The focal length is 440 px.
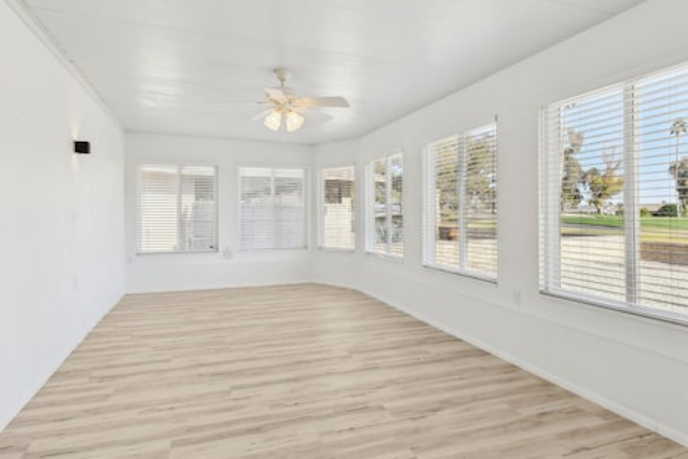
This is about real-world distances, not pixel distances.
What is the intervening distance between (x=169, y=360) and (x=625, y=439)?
11.8 feet

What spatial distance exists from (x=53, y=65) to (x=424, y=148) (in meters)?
3.79

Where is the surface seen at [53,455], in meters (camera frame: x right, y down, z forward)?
(-1.58, 1.23, 2.56)

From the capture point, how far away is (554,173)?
3.43 meters

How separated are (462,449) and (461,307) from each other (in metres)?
2.27

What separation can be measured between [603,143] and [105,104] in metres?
5.40

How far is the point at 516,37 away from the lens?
318 cm

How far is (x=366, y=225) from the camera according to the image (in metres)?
7.28

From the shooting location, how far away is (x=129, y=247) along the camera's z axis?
7383 millimetres

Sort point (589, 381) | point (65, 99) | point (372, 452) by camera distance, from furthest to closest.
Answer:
point (65, 99) > point (589, 381) > point (372, 452)

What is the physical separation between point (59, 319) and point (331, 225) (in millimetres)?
4775

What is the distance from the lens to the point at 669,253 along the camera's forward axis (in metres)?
2.57

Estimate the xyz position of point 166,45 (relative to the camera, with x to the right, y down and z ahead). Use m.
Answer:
(-1.38, -1.44, 3.48)

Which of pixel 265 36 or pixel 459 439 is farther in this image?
pixel 265 36

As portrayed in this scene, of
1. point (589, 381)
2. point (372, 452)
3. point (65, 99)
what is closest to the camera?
point (372, 452)

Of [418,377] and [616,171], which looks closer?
[616,171]

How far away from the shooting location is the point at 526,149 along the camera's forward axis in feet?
12.0

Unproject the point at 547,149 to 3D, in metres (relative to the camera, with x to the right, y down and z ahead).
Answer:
(1.66, -0.65, 3.47)

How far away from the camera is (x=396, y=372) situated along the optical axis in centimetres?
372

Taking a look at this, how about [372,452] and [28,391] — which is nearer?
[372,452]

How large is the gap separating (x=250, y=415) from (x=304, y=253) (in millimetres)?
5429

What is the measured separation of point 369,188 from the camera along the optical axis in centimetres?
717

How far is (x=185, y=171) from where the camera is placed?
300 inches
